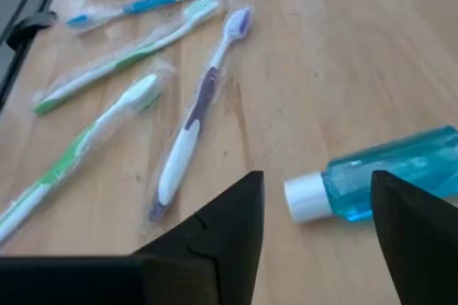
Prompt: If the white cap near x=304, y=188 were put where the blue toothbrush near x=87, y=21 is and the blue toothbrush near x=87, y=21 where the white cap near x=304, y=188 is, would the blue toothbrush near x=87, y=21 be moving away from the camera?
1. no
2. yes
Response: 1. no

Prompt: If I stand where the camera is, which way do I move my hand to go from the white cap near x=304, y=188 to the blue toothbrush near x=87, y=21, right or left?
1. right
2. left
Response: 2. left

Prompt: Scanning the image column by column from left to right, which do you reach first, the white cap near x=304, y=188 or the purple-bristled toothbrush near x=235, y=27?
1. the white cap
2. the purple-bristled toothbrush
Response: 2. the purple-bristled toothbrush

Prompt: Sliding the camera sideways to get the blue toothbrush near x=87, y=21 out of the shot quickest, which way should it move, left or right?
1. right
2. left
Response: 1. right

